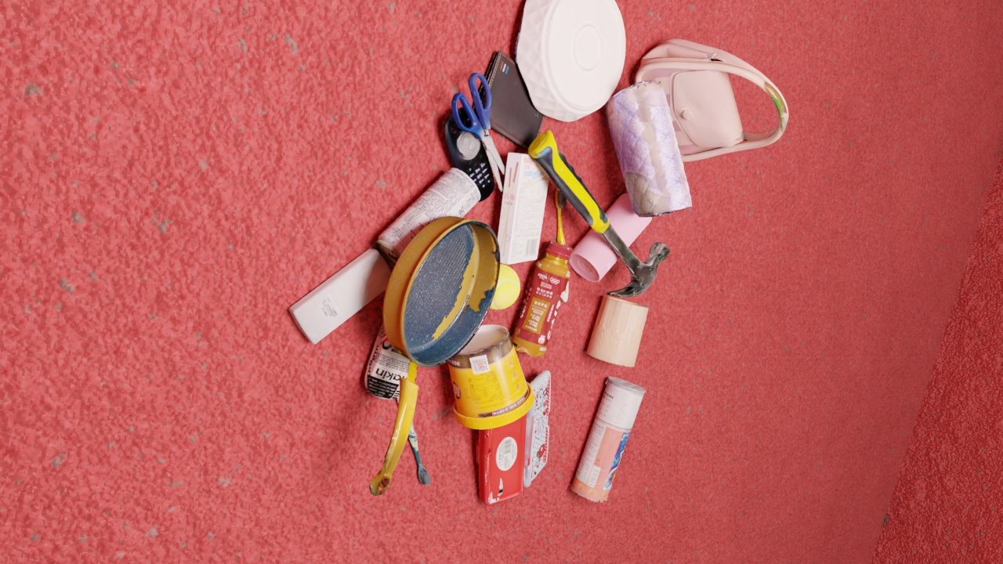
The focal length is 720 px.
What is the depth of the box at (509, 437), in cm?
114.5
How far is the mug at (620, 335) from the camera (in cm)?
124.1
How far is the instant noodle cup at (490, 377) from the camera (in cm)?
102.9
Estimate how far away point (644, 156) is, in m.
1.039
